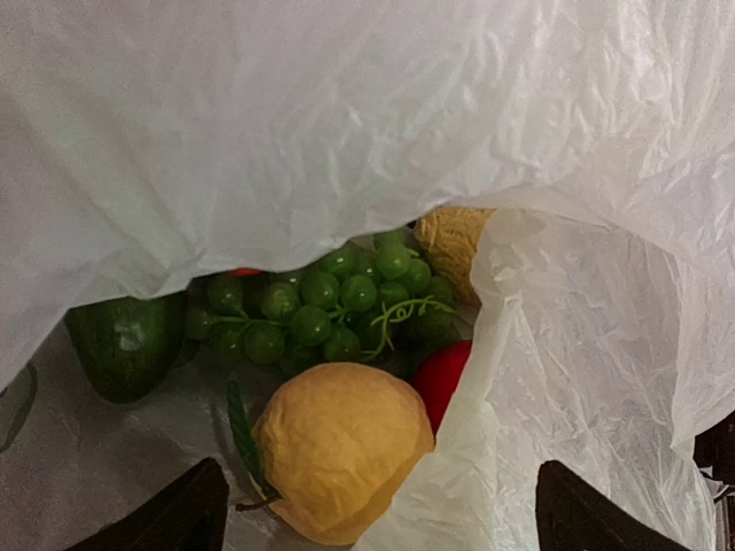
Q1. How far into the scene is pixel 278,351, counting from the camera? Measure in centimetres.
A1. 16.6

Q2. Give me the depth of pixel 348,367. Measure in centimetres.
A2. 15.2

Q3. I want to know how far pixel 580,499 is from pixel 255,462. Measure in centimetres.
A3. 11.3

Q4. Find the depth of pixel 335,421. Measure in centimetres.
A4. 13.1

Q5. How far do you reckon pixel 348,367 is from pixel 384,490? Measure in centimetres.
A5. 5.0

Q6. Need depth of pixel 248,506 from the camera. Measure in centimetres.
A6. 15.3

